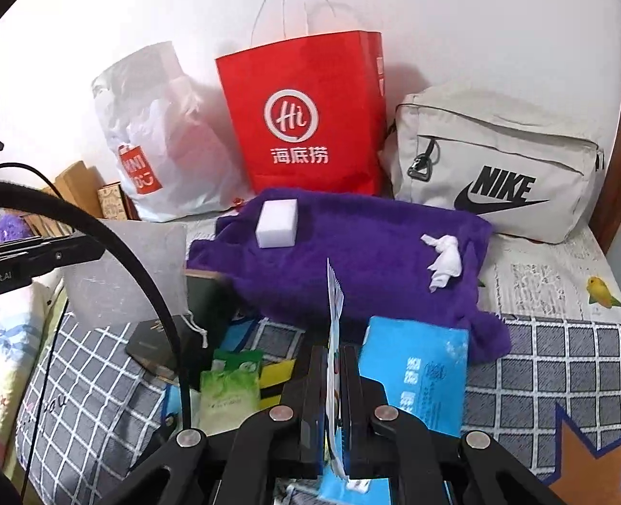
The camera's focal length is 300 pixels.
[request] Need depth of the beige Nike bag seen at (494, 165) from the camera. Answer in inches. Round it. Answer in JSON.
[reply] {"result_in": 13}
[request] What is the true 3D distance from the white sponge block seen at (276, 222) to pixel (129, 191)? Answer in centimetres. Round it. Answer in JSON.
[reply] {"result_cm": 34}
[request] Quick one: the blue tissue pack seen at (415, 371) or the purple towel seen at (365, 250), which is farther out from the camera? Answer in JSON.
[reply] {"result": "purple towel"}
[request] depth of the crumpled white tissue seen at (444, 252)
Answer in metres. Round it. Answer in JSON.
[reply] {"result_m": 0.33}
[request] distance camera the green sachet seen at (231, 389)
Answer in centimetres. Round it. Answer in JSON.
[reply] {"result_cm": 22}
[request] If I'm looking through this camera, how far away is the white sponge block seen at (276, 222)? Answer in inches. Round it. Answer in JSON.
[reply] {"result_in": 16}
